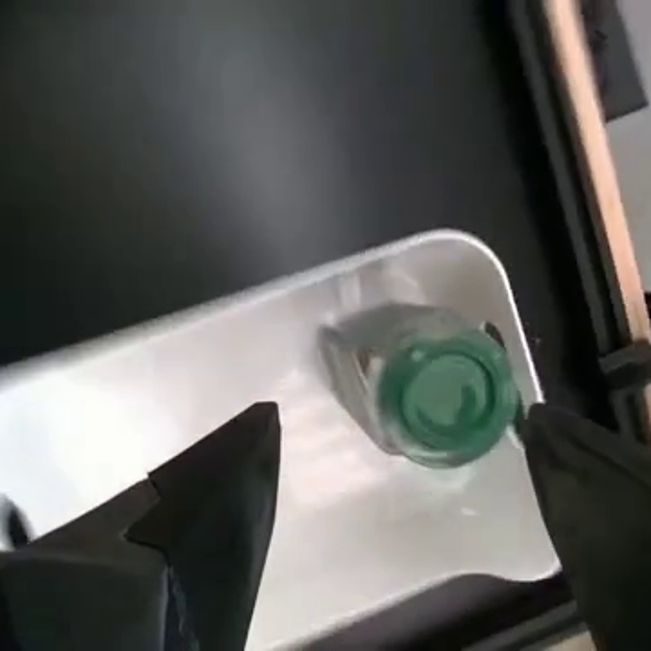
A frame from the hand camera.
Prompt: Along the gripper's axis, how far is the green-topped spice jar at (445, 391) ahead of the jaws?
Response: Roughly 6.3 cm.

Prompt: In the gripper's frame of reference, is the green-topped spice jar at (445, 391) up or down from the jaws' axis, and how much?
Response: Down by 2.4 cm.

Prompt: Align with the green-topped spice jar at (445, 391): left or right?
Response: Right!

